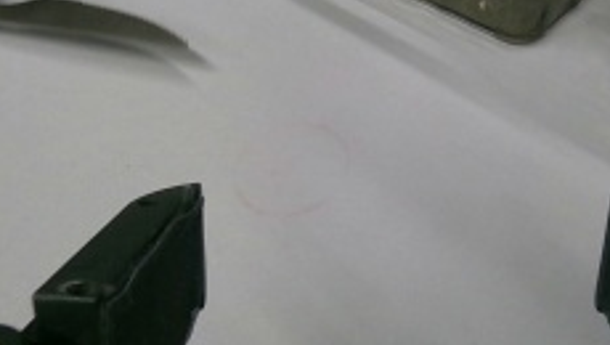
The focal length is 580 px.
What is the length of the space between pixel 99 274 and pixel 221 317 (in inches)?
3.89

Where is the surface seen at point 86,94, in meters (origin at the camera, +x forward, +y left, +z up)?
(0.240, 0.088, 0.032)

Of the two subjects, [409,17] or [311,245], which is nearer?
[311,245]

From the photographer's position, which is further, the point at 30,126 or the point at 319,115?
the point at 30,126

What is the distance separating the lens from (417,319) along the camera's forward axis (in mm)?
151

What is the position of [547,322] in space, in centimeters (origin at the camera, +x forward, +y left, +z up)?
(14.3, -6.2, -3.8)

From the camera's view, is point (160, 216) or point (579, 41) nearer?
point (160, 216)

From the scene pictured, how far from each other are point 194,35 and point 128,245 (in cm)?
18.9

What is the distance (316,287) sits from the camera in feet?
0.536

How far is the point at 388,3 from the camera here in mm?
237

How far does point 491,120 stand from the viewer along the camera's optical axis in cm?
18.8

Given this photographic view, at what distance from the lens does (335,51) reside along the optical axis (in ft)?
0.742

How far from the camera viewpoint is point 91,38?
0.867ft

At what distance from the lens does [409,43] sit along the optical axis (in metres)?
0.220

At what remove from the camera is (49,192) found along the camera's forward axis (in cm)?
20.9

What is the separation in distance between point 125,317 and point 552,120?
0.157 m

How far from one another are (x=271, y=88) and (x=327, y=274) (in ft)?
0.275

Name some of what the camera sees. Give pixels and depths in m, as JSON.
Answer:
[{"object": "faint red circle", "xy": [295, 168], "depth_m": 0.193}, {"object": "knife", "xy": [67, 17], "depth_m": 0.275}]
